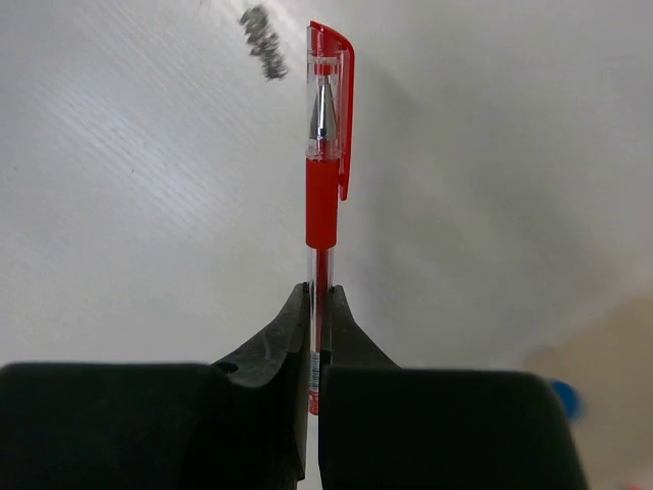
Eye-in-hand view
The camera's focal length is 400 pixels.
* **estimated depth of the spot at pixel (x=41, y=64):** 17.0 cm
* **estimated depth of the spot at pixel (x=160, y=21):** 16.1 cm
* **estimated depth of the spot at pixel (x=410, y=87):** 16.6 cm
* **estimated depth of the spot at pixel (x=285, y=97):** 17.1 cm
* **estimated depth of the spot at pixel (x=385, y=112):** 17.1 cm
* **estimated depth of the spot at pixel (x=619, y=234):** 18.8 cm
